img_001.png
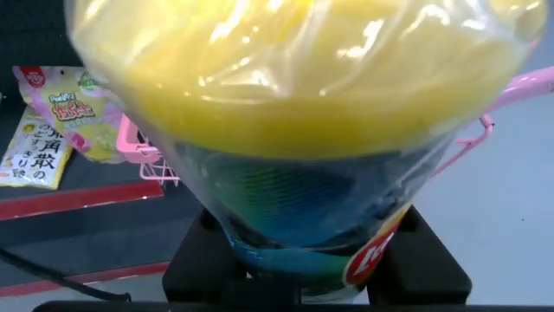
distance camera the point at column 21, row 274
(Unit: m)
0.864 m
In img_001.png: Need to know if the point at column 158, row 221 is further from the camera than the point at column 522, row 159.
no
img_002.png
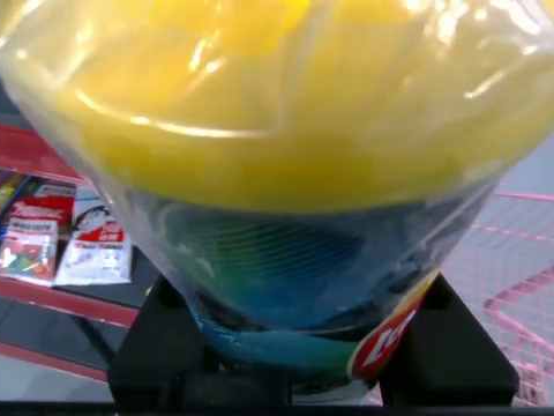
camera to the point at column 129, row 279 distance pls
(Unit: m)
0.663 m
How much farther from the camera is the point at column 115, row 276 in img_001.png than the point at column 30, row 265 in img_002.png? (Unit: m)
0.238 m
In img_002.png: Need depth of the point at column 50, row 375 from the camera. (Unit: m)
1.009 m
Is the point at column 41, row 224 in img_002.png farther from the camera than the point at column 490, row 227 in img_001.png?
no
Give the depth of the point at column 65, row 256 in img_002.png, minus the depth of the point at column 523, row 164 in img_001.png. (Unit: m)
-0.538 m
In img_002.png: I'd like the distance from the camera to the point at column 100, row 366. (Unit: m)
0.940 m
